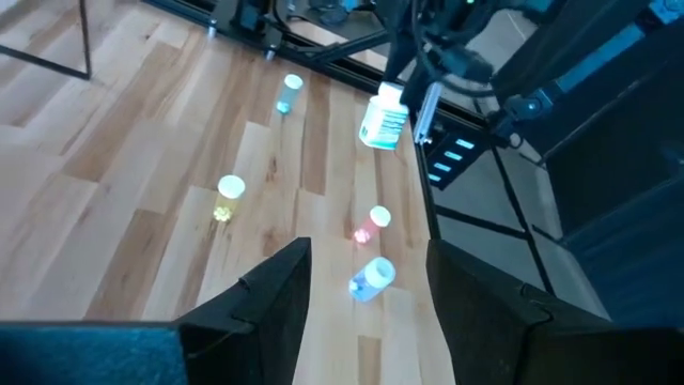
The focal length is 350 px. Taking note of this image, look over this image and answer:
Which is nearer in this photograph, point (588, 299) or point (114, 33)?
point (114, 33)

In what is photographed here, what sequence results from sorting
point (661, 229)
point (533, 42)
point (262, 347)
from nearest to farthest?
point (262, 347) < point (533, 42) < point (661, 229)

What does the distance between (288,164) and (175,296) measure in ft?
0.780

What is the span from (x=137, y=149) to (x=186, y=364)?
1.492ft

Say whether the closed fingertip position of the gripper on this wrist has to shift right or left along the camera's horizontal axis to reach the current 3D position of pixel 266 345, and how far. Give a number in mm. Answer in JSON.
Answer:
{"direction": "left", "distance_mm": 24}

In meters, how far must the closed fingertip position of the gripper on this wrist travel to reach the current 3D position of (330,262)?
0.339

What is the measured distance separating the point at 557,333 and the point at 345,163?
51.6 cm

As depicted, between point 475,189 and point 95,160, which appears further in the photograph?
point 475,189

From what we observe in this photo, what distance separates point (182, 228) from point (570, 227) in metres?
2.545

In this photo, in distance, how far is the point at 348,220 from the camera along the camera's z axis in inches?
19.44

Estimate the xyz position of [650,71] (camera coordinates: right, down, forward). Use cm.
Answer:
(190.1, -77.2, 212.7)

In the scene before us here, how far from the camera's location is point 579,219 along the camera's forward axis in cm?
223.6

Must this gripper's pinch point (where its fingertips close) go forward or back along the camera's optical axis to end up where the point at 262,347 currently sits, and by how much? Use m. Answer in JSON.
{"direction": "back", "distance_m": 0.052}

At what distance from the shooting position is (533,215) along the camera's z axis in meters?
2.284

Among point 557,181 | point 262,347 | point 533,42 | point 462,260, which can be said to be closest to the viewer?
point 262,347

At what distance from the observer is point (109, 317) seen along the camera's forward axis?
308 millimetres

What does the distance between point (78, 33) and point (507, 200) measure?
90.62 inches

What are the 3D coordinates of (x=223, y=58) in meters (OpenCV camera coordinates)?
(-0.205, -0.234, 0.587)

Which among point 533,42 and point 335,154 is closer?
point 533,42

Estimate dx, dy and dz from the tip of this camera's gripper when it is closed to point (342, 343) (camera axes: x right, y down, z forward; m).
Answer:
(-0.012, 0.146, 0.276)

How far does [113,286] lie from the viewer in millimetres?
323

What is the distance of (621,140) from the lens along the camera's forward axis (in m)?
2.173

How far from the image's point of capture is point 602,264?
1997 mm

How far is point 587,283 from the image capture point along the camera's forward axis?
2061 millimetres

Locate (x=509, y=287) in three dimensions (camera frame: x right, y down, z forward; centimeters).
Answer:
(3.5, 2.0, 7.3)

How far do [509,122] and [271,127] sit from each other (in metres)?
0.549

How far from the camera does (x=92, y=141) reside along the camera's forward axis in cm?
39.8
